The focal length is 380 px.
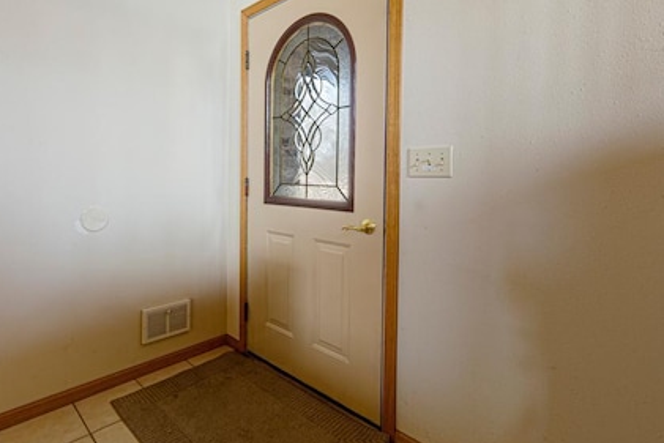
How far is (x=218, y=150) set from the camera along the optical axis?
216 cm

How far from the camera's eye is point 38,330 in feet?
5.03

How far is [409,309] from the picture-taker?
1.59m

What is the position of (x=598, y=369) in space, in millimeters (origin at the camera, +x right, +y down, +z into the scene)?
(721, 403, 1261)

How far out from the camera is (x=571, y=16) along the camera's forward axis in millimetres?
1166

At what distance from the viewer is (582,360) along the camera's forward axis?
50.4 inches

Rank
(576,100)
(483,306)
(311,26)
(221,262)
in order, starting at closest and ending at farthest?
(576,100) < (483,306) < (311,26) < (221,262)

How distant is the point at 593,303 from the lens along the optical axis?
1.24 meters

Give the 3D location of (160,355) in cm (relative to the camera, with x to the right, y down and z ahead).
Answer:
(-96, 73, 202)

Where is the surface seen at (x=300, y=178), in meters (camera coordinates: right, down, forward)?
(-0.18, -0.22, 1.89)

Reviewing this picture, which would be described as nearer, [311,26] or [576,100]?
[576,100]

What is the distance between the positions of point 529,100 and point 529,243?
443 mm

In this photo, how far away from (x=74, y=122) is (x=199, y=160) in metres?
0.69

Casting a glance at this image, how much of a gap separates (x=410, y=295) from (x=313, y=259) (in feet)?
1.69

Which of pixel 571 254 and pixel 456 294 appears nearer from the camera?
pixel 571 254

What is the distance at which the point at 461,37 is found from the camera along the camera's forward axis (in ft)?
4.41

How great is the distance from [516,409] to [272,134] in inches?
59.2

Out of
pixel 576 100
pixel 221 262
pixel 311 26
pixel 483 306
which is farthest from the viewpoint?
pixel 221 262

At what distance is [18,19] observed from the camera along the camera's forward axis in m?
1.30

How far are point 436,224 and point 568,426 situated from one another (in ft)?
2.25

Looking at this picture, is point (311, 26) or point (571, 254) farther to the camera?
point (311, 26)

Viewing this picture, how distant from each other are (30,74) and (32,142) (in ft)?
0.96

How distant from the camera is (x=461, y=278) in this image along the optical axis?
1451 mm
